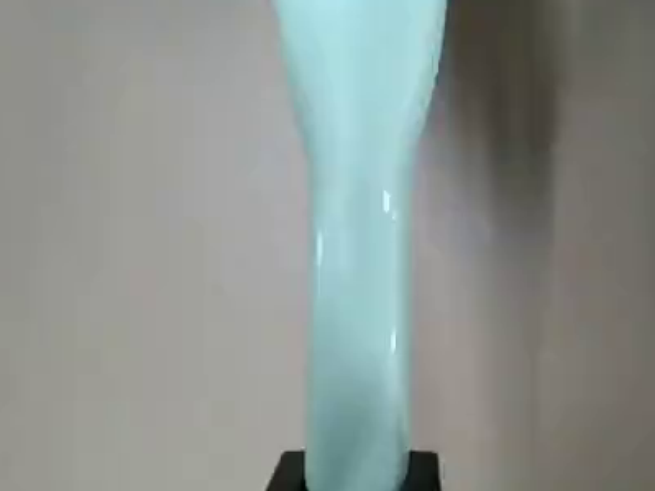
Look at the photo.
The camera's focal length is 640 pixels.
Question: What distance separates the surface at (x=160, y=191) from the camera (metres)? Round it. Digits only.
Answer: 0.30

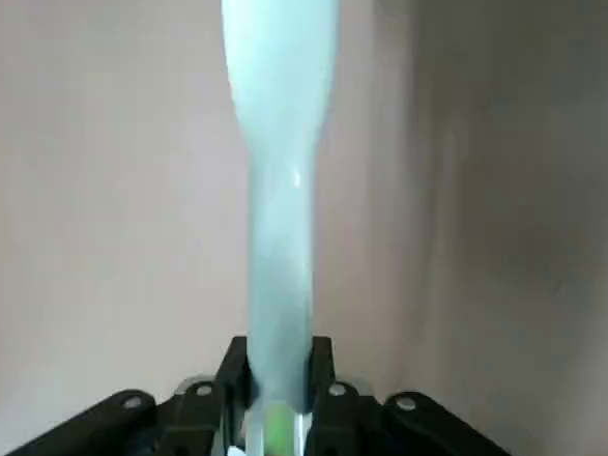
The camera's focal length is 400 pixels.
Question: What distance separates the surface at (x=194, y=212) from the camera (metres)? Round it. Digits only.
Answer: 0.39

